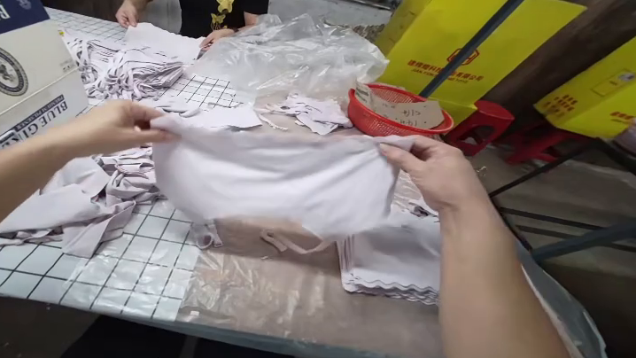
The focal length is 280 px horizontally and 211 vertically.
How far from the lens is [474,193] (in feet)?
1.015

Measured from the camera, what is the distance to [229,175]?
12.73 inches

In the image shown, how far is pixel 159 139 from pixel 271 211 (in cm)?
17.3

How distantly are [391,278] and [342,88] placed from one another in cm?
73.9

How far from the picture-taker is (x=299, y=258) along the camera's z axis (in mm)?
475

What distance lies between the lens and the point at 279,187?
0.342m

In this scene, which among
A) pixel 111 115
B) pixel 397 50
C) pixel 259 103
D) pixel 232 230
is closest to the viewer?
pixel 111 115

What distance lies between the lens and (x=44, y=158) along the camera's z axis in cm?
19.1

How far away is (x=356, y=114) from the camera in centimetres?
85.2

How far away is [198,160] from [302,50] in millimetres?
766

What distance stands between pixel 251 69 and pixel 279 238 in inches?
29.50

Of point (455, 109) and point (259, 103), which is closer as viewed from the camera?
point (259, 103)

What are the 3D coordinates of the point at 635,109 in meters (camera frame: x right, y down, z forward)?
(1.745, -0.541, 2.032)

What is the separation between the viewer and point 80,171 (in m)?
0.354

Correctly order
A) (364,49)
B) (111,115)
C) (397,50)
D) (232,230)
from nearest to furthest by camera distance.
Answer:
(111,115), (232,230), (364,49), (397,50)

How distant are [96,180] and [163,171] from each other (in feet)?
0.500

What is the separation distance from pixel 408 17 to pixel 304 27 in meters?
0.865

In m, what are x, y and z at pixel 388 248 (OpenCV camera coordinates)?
(0.103, 0.145, 0.497)

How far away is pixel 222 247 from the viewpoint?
1.420 ft

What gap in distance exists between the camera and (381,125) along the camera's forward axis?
864mm

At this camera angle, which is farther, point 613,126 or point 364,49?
point 613,126

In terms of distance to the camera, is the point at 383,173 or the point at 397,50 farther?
the point at 397,50

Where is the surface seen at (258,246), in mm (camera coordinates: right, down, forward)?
(-99, 145, 458)
